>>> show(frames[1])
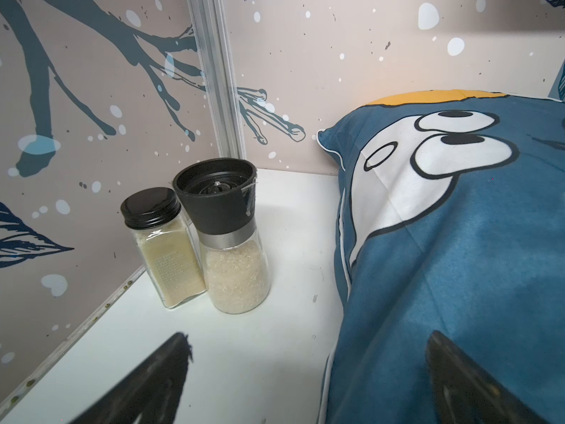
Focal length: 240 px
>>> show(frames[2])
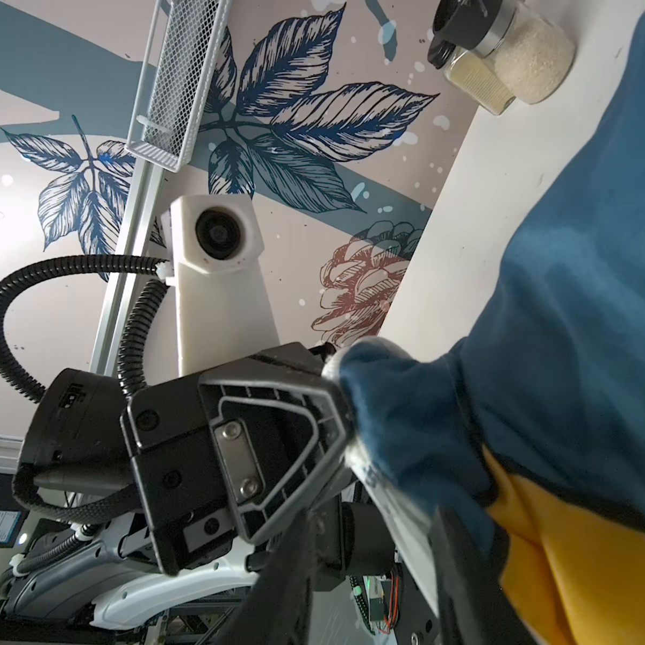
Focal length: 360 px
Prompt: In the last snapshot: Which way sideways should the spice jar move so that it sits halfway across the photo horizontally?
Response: left

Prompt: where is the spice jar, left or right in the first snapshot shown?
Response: left

